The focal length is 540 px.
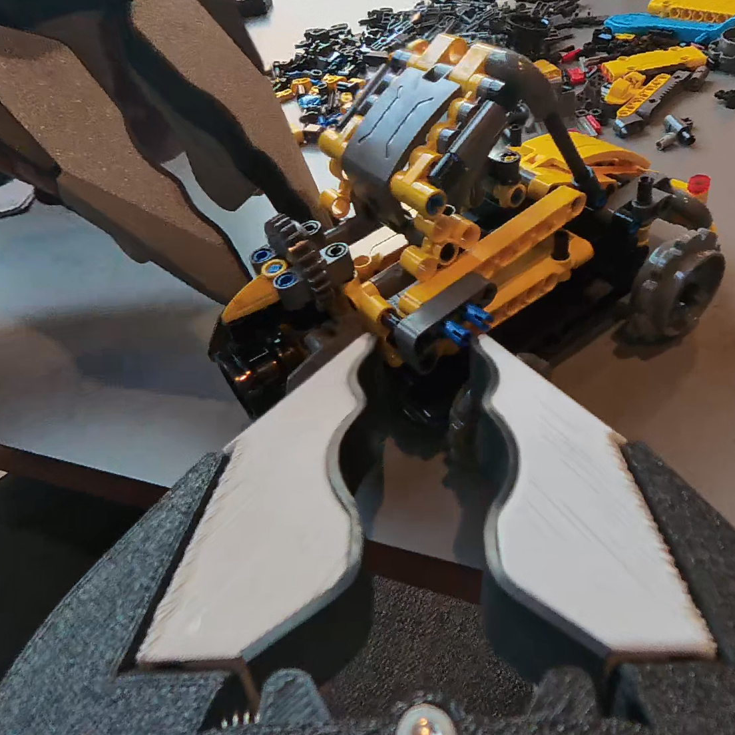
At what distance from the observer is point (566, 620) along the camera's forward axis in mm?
62

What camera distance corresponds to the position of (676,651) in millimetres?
58

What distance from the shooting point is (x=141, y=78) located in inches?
7.56

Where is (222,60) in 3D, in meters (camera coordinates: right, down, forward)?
(-0.044, -0.097, 0.184)

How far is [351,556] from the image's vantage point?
74mm

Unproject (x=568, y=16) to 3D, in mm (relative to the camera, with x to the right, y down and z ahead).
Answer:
(162, -271, 416)

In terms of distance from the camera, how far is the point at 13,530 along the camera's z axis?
337 millimetres

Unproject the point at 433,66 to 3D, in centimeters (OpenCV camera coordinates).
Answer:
(2.0, -8.3, 15.3)

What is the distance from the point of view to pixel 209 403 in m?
0.220

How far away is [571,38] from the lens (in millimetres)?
388

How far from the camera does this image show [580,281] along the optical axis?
0.175 meters

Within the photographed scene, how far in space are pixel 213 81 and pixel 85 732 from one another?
178 mm

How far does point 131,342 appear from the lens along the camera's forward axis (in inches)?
10.12
